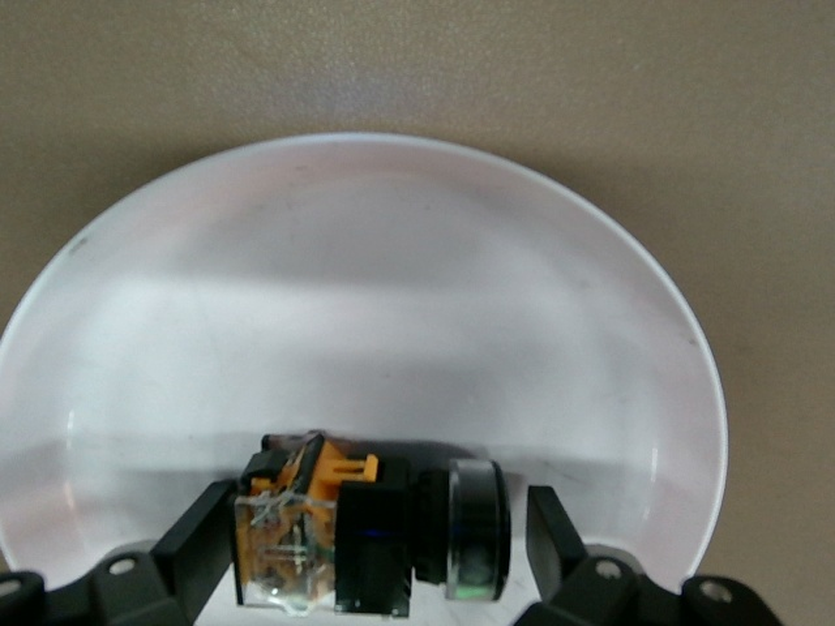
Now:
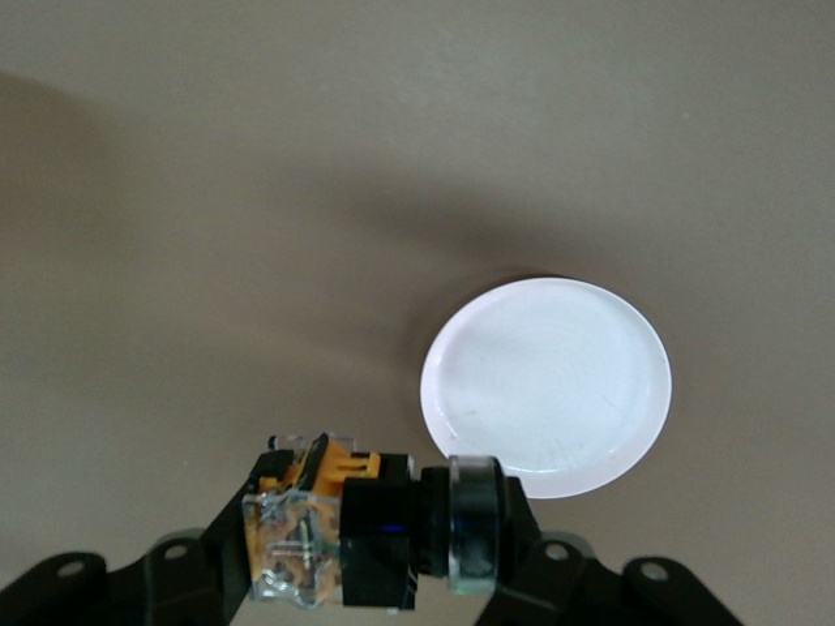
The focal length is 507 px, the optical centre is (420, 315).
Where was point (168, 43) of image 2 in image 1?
out of view
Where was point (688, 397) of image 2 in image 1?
[768, 421]
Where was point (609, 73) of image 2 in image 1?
out of view
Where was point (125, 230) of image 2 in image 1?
out of view
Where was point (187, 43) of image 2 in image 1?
out of view
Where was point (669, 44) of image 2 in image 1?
out of view
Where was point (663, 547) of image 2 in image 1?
out of view
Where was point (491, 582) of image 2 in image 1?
on the gripper
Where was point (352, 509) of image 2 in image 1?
moved
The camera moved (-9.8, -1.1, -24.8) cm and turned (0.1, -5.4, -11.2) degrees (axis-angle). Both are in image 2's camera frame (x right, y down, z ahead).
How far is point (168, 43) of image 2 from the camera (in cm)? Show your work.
Same point in image 1: out of view, so can't triangulate
Depth ≈ 34.6 cm
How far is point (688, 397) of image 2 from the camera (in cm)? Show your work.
Same point in image 1: (768, 421)
Lens distortion: small
Without the rotation = (768, 421) rotated by (-0.1, 5.4, 11.2) degrees = (813, 505)
Parallax in x = 813 − 688 = 125 px
Pixels from centre = 813 − 420 = 393 px
Depth = (focal length × move right − pixels from centre × move ahead) / parallax = (507 × (-9.8) − 393 × (-24.8)) / 125 = (-4968.6 − (-9746.4)) / 125 = 4777.8 / 125 = 38.2 cm
